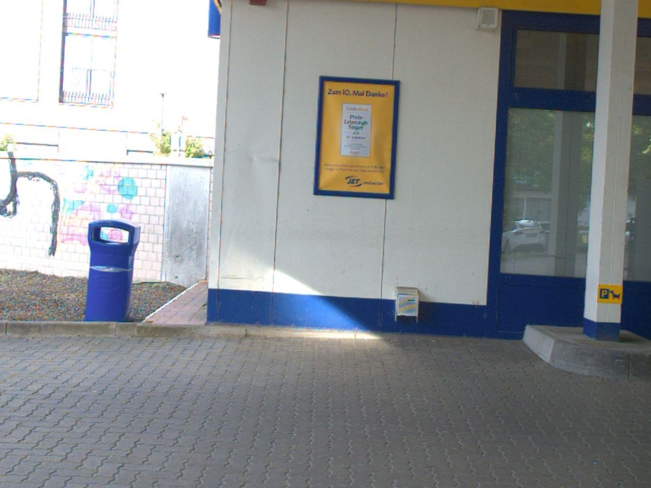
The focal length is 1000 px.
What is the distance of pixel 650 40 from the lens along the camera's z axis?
9290 millimetres

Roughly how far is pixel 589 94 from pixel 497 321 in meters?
2.17

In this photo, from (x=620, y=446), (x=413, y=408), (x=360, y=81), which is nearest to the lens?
(x=620, y=446)

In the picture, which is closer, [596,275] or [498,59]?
[596,275]

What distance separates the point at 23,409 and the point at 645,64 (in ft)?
20.5

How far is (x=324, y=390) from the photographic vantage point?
23.7 ft

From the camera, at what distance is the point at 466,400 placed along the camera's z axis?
277 inches

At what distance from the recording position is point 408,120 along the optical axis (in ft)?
30.3

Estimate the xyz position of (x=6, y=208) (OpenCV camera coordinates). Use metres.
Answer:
(-5.10, -0.54, 16.01)

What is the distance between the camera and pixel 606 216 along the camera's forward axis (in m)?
8.35

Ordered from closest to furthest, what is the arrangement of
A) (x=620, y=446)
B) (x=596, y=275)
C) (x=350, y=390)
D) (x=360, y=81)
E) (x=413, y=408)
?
(x=620, y=446), (x=413, y=408), (x=350, y=390), (x=596, y=275), (x=360, y=81)

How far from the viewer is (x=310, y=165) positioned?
922 centimetres

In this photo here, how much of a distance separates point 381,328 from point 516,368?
1.56 meters

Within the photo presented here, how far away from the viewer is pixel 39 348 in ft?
28.5

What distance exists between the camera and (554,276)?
9.33 meters

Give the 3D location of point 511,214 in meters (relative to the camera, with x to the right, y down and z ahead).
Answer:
(1.73, -0.26, 9.38)

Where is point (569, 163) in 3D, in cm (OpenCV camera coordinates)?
(226, -71, 934)

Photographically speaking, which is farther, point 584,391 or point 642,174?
point 642,174

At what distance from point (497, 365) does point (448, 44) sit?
2894 mm

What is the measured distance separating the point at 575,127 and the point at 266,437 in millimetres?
3951

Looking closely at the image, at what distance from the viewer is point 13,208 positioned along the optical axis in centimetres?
1606

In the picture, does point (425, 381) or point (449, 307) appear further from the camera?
point (449, 307)

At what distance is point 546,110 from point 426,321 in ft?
7.17
